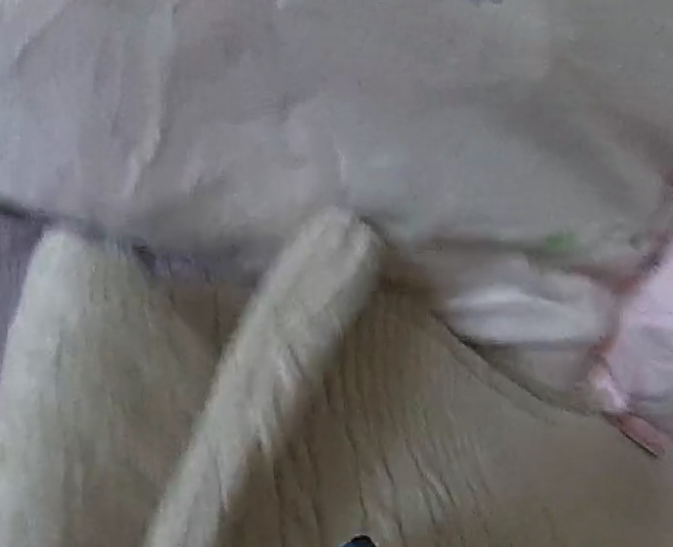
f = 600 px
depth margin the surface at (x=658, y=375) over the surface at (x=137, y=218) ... 20 centimeters
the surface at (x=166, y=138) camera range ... 19 centimeters
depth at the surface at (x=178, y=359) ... 17 centimeters
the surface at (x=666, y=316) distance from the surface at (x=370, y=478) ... 29 centimeters
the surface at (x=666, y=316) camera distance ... 38 centimeters
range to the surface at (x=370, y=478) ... 19 centimeters
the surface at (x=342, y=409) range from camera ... 20 centimeters
